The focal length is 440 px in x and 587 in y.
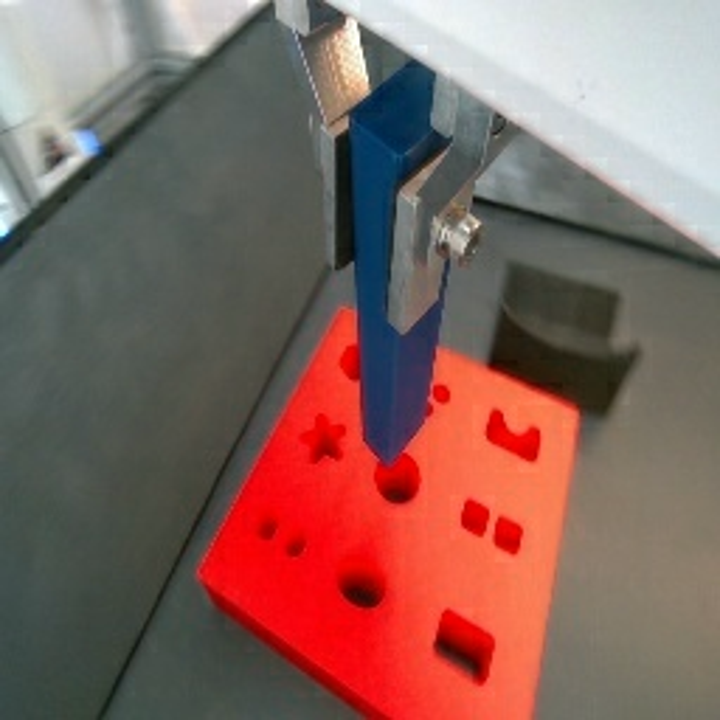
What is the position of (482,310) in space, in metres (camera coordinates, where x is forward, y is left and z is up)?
(0.508, -0.151, 0.045)

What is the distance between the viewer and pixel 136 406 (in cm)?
36.4

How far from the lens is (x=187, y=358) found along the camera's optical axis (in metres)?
0.401

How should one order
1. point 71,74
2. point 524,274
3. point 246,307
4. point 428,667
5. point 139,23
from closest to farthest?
point 428,667 → point 246,307 → point 524,274 → point 71,74 → point 139,23

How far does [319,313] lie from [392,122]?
397 mm

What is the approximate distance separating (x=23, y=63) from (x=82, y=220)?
0.674ft

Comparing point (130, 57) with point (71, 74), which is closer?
point (71, 74)

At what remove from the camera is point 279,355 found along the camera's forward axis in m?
0.474

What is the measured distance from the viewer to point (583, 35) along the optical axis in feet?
0.209

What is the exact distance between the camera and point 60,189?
0.379 metres

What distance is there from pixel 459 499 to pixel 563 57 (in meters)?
0.300

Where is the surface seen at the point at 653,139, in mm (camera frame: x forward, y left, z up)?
(60, -42, 23)

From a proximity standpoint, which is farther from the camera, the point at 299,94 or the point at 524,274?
the point at 299,94

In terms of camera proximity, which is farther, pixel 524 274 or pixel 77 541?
pixel 524 274

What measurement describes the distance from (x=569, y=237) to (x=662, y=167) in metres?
0.570

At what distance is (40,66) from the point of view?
472mm

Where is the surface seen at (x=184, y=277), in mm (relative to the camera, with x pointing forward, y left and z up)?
(412, 157, 60)

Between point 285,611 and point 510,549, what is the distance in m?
0.173

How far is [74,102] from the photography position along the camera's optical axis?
78.9 centimetres

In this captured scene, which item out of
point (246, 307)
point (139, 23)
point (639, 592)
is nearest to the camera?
point (639, 592)

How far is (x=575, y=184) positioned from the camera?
1.861 feet

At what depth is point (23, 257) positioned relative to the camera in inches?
12.93

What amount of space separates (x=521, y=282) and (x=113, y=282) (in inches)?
16.12
